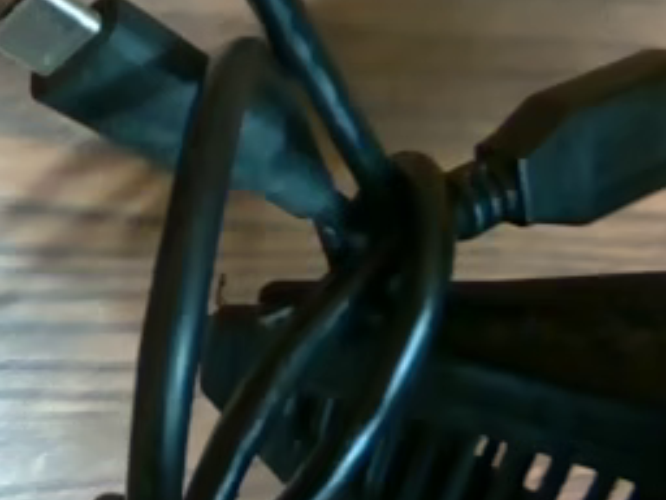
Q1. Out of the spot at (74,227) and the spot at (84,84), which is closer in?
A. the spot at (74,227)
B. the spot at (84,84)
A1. B

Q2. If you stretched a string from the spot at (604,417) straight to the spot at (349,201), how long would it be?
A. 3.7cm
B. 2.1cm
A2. A

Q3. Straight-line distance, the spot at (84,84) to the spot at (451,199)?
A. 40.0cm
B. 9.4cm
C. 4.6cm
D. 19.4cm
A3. C

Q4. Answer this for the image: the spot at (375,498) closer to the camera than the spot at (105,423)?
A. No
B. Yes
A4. B

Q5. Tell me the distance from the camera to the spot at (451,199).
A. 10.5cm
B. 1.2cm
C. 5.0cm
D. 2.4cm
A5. A

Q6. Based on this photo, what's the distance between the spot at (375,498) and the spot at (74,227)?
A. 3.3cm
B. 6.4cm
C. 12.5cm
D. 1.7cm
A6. B

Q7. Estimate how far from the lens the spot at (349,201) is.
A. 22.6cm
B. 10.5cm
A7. B

